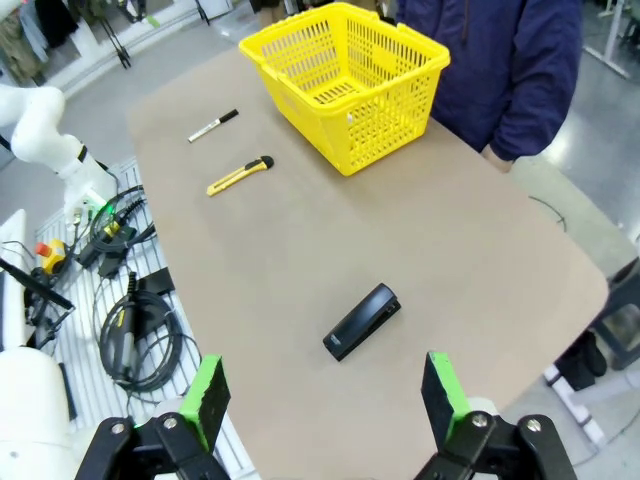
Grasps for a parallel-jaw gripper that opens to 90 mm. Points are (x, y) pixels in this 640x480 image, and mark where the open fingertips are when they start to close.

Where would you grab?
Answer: [[345, 306], [378, 343]]

